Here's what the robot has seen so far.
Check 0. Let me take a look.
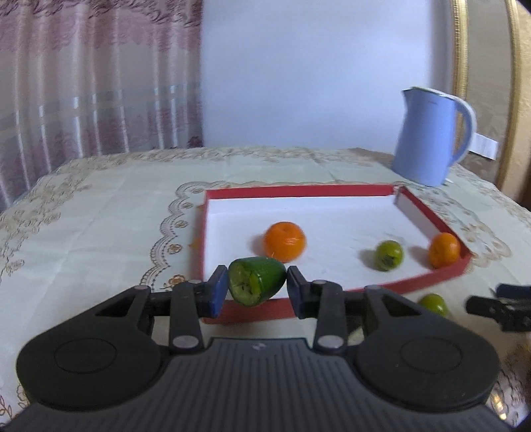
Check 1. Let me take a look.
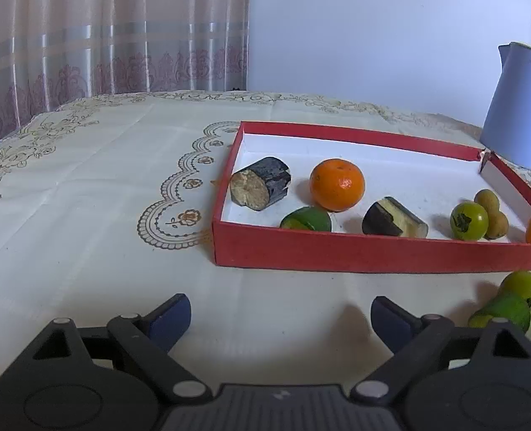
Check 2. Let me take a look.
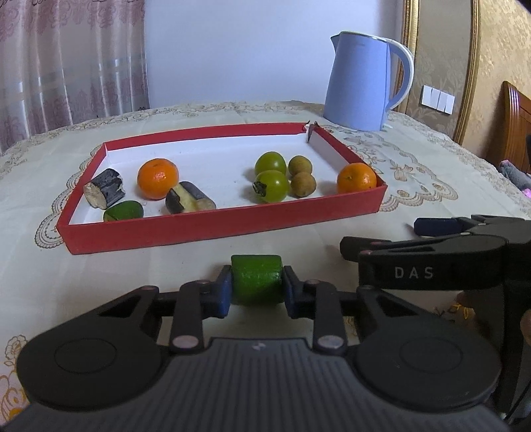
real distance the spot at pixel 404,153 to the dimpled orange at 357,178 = 26.3 cm.
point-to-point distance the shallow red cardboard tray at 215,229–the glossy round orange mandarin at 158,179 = 8.4 cm.
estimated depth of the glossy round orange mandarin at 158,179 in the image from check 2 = 22.4 cm.
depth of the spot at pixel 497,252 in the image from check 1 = 17.3 cm.
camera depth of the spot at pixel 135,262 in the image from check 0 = 24.1 cm.
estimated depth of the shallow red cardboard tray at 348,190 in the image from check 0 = 35.6 cm.
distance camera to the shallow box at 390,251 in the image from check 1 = 17.2 cm.
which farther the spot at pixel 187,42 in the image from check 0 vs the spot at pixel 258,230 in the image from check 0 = The spot at pixel 187,42 in the image from check 0.
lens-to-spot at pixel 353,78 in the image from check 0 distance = 95.1 cm.
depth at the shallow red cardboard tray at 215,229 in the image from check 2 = 19.3 cm.
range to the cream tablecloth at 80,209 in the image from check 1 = 23.1 cm.
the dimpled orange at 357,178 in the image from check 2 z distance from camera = 23.3 cm.
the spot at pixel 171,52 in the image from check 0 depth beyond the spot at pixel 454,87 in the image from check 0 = 26.4 cm.
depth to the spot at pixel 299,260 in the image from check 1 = 18.1 cm.
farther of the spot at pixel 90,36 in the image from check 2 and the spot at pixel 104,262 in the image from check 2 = The spot at pixel 90,36 in the image from check 2.
